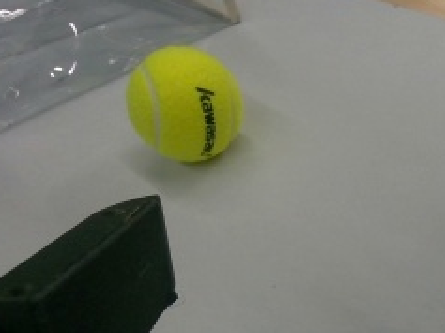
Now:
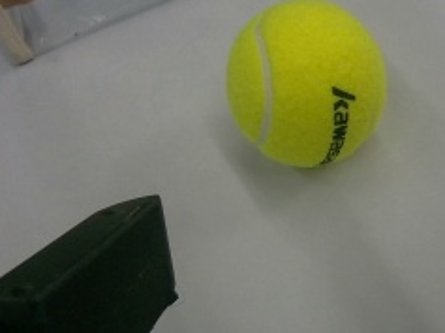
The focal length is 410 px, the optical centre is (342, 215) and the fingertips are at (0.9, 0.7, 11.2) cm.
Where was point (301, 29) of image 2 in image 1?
[169, 57]
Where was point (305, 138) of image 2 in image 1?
[185, 124]
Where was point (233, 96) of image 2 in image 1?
[132, 112]
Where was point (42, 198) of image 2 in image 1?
out of view
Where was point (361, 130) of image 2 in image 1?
[226, 118]
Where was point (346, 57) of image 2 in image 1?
[202, 69]
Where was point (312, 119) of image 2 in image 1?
[187, 109]
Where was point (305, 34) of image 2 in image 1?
[172, 60]
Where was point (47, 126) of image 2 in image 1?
out of view
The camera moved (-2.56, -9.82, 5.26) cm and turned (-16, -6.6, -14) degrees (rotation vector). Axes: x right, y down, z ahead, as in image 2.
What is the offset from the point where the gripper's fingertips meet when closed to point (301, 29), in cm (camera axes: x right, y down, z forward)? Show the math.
Match in image 1: (169, 57)
Lens distortion: small
With the camera's turn undone = (169, 57) rotated by (16, 6.6, 14) degrees = (260, -124)
Parallax in y = -124 - 29 = -153 px
Pixels from centre = -124 - 215 = -339 px
Depth = (focal length · move down - pixels from centre · move ahead) / parallax = (410 · (-9.82) - (-339) · 5.26) / (-153) = (-4026.2 - (-1783.14)) / (-153) = -2243.06 / (-153) = 14.7 cm
Right of the camera = (x - centre x) · depth / focal length = (301 - 342) · 14.7 / 410 = -1.5 cm
Down from the camera = (y - centre y) · depth / focal length = (29 - 215) · 14.7 / 410 = -6.7 cm
Offset = (right, down, depth) - fingertips = (-1.5, -6.7, 14.7) - (0.9, 0.7, 11.2) = (-2.4, -7.4, 3.5) cm
Between the fingers? no
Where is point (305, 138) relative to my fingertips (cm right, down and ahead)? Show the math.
Match in image 1: (185, 124)
Lens distortion: small
With the camera's turn undone = (185, 124) rotated by (16, 6.6, 14) degrees = (265, -35)
Parallax in y = -35 - 138 = -173 px
Pixels from centre = -35 - 215 = -250 px
Depth = (focal length · move down - pixels from centre · move ahead) / parallax = (410 · (-9.82) - (-250) · 5.26) / (-173) = (-4026.2 - (-1315)) / (-173) = -2711.2 / (-173) = 15.7 cm
Right of the camera = (x - centre x) · depth / focal length = (305 - 342) · 15.7 / 410 = -1.4 cm
Down from the camera = (y - centre y) · depth / focal length = (138 - 215) · 15.7 / 410 = -2.9 cm
Offset = (right, down, depth) - fingertips = (-1.4, -2.9, 15.7) - (0.9, 0.7, 11.2) = (-2.3, -3.6, 4.5) cm
Between the fingers? no
